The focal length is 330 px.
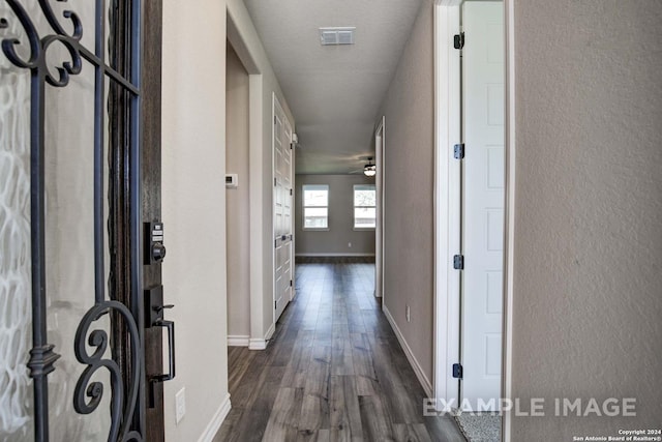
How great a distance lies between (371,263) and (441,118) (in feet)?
23.8

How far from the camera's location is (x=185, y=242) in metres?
1.39

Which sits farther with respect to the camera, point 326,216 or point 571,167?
point 326,216

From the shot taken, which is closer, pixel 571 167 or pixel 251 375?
pixel 571 167

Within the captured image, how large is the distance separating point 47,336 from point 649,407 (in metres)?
1.17

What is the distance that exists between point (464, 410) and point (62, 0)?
235cm

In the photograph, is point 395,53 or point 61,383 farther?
point 395,53

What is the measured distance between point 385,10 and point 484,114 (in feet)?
3.68

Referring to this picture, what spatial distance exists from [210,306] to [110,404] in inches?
33.9

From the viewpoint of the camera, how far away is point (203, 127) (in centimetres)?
159

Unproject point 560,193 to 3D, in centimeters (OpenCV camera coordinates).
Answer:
(61, -7, 88)

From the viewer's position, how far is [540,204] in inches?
37.9

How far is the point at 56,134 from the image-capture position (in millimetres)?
686

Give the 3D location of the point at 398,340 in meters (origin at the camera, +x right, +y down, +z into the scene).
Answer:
(0.62, 1.10, 3.04)

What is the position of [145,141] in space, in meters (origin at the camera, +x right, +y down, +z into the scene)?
(-0.51, -0.22, 0.91)

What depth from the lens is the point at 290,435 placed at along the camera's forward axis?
1699mm

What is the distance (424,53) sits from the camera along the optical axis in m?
2.20

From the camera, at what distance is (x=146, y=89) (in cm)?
90

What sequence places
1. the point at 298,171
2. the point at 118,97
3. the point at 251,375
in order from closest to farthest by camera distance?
the point at 118,97
the point at 251,375
the point at 298,171

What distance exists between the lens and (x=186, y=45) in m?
1.41

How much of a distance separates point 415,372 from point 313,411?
84cm

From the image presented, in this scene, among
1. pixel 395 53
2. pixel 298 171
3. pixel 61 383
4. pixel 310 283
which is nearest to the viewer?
pixel 61 383

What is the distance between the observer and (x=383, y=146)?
165 inches
